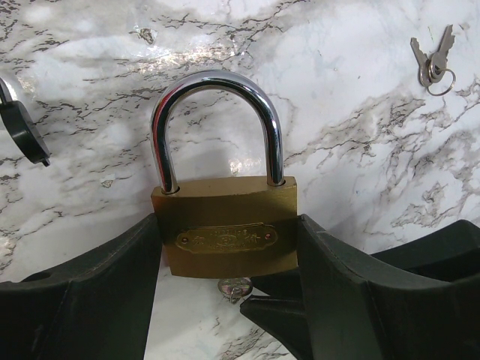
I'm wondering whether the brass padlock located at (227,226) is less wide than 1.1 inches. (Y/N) N
